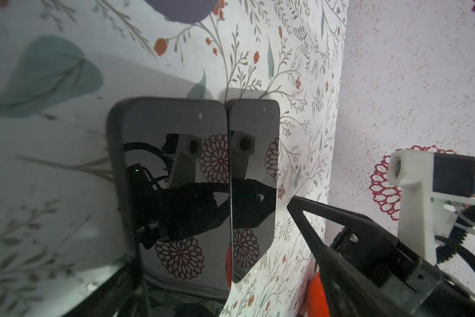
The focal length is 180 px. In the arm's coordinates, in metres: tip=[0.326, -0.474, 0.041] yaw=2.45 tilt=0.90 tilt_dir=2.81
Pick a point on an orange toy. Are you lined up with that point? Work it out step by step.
Orange toy: pixel (317, 305)
Going straight down, the gripper lands at: (202, 237)
Error right in the image ≈ 0.248 m
Error up in the image ≈ -0.254 m
Image right, in the arm's axes = (cos(yaw), sin(yaw)) = (cos(2.45), sin(2.45)) = (-0.770, 0.638)
Image up, in the arm's axes = (-sin(yaw), cos(yaw)) = (-0.638, -0.770)
Move = error right × image right + error up × image up = 0.248 × (-0.770, 0.638) + (-0.254) × (-0.638, -0.770) = (-0.029, 0.354) m
Goal = tip + move = (0.326, -0.474) + (-0.029, 0.354) = (0.297, -0.120) m
Distance to move = √((-0.029)² + 0.354²) = 0.355 m
Lined up (within 0.02 m)? 0.355 ≥ 0.02, so no
